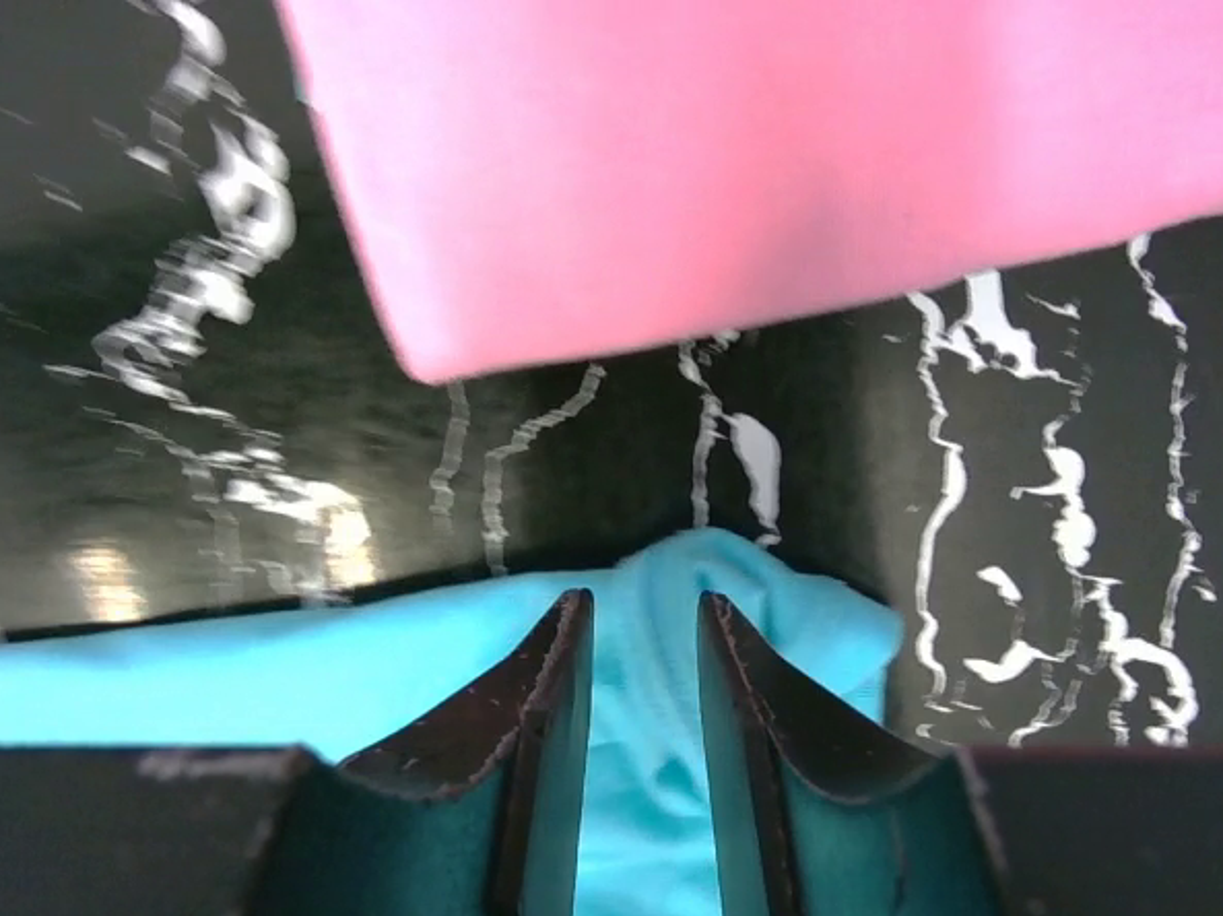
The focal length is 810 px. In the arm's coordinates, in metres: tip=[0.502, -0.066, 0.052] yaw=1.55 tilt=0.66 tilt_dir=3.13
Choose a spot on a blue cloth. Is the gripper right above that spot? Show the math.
Blue cloth: pixel (335, 679)
Spot straight below the gripper: (645, 563)
Gap right in the image ≈ -0.073 m
Gap up in the image ≈ -0.029 m
Image right, in the arm's axes = (cos(yaw), sin(yaw)) = (cos(1.55), sin(1.55)) = (0.021, 1.000)
Image up, in the arm's axes = (-sin(yaw), cos(yaw)) = (-1.000, 0.021)
Move = gap right * image right + gap up * image up = -0.073 * (0.021, 1.000) + (-0.029) * (-1.000, 0.021) = (0.027, -0.074) m
New position = tip + move = (0.502, -0.066) + (0.027, -0.074) = (0.529, -0.140) m
Distance to move = sqrt(0.027^2 + (-0.074)^2) = 0.079 m
Lined up (within 0.02 m)? 0.079 >= 0.02, so no
